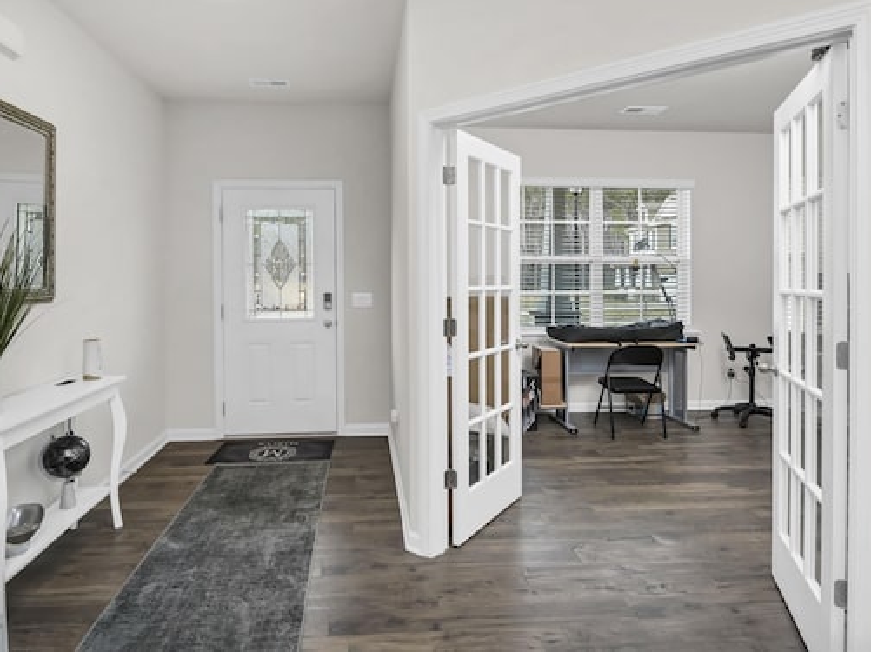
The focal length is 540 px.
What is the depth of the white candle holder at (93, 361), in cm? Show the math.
Endpoints: (91, 337), (91, 379)
Actual size ≈ 21.4 cm
Apparent size = 379 - 337 = 42 px
Depth = focal length · actual size / apparent size = 540 · 21.4 / 42 = 275.1 cm
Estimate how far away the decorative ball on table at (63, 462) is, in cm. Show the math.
Endpoints: (84, 438), (60, 508)
Actual size ≈ 34.3 cm
Apparent size = √((84 - 60)² + (508 - 438)²) = 74 px
Depth = focal length · actual size / apparent size = 540 · 34.3 / 74 = 250.3 cm
